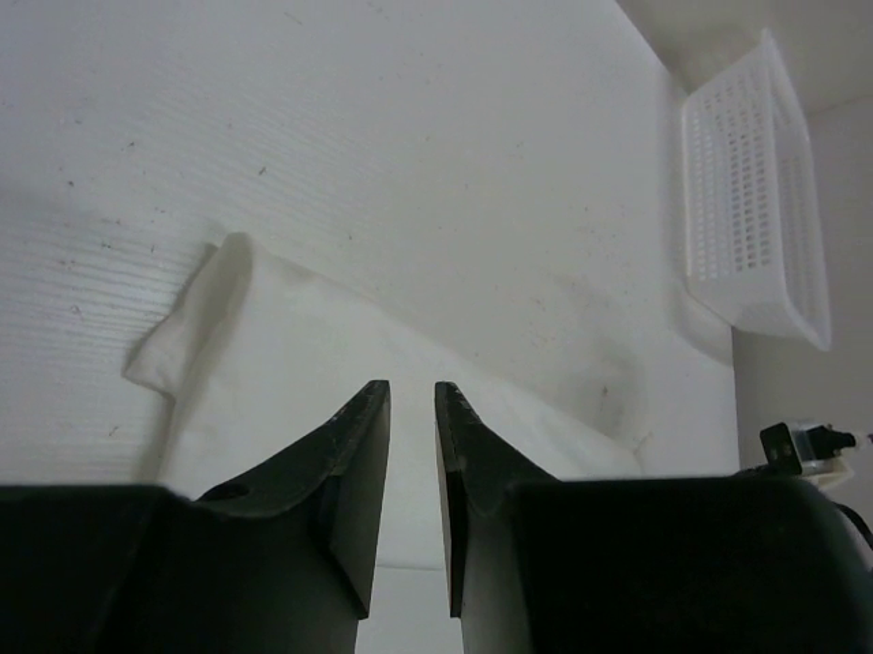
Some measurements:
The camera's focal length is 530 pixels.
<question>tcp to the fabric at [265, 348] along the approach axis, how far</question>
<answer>The fabric at [265, 348]: 2.5 inches.</answer>
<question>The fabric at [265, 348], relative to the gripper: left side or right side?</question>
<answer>Left, that's it.</answer>
